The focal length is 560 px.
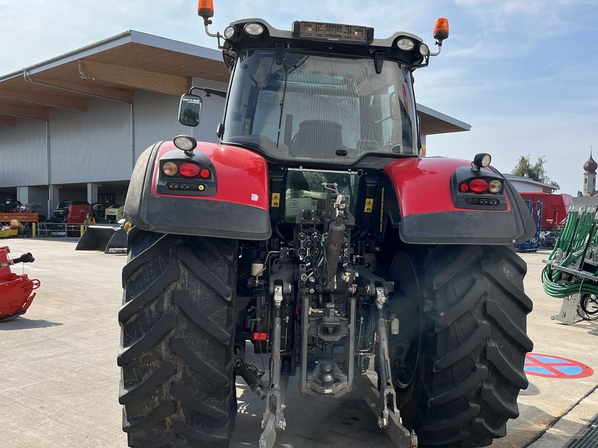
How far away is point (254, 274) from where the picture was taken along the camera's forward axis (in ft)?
10.7

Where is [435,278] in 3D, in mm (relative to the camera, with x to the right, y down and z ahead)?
(736, 297, 3001)

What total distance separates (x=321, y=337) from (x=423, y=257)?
764mm

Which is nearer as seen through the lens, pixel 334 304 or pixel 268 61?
pixel 334 304

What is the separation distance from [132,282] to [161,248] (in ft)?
0.72

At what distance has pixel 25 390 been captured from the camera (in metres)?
4.43

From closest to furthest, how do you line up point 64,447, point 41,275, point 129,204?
1. point 129,204
2. point 64,447
3. point 41,275

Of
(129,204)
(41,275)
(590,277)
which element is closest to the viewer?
(129,204)

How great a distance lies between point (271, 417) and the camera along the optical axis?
8.68 feet

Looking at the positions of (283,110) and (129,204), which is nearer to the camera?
(129,204)

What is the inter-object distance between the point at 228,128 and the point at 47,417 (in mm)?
2328

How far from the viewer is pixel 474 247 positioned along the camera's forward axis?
3.05 metres

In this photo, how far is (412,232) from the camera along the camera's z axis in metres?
2.90

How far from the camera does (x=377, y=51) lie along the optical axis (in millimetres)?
3705

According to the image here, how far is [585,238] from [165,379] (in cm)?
682

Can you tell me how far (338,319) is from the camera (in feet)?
9.71

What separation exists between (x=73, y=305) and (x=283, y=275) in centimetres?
632

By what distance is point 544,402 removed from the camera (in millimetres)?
4296

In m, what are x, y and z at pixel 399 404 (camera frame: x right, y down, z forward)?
(0.62, 1.12, 3.43)

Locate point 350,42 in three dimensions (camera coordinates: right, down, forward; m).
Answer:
(0.32, -1.13, 3.53)

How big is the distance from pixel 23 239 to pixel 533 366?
24.1 meters

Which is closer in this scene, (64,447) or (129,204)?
(129,204)

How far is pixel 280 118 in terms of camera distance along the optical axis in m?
3.61
